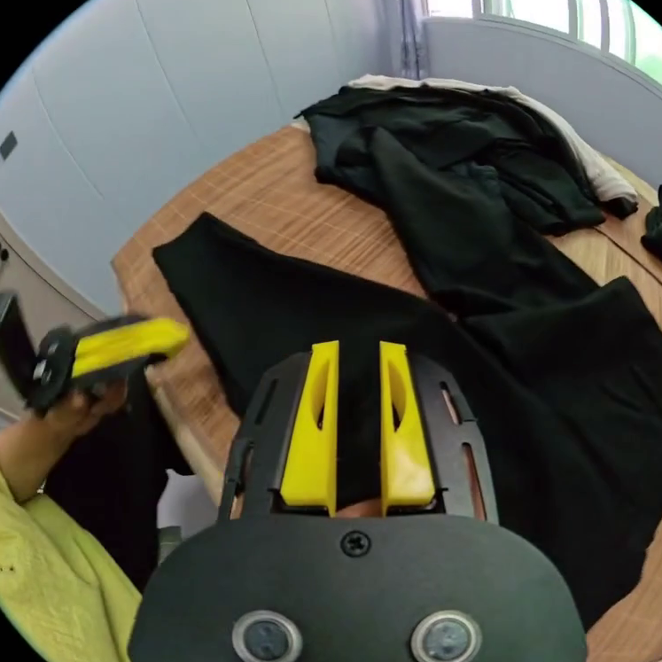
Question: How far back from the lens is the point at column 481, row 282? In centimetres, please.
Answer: 27.2 centimeters.

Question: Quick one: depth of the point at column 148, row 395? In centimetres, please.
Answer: 34.8 centimeters.

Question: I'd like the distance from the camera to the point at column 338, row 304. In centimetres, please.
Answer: 30.8 centimeters.

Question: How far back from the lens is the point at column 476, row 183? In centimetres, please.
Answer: 33.6 centimeters.

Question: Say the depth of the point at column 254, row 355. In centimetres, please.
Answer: 30.6 centimeters.

